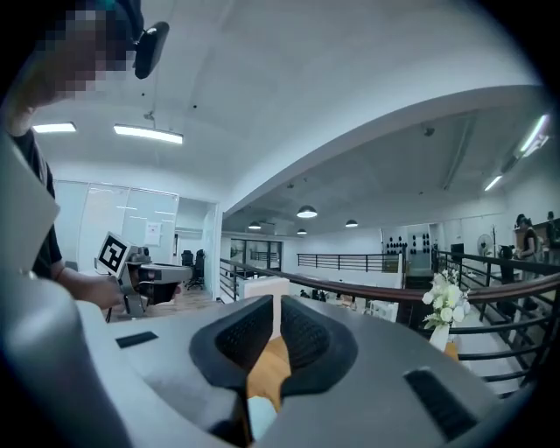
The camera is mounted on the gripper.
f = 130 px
Pixel (x=353, y=290) appears at a camera distance of 2.6 feet.
Pixel (x=299, y=123) appears at a camera distance of 4.3 feet.
Pixel (x=364, y=179) appears at a camera distance of 11.4 feet.
Pixel (x=293, y=307) appears at a camera distance of 0.3 feet.
Pixel (x=197, y=147) appears at a camera distance of 8.0 feet.
Pixel (x=289, y=122) appears at a camera distance of 4.8 feet.
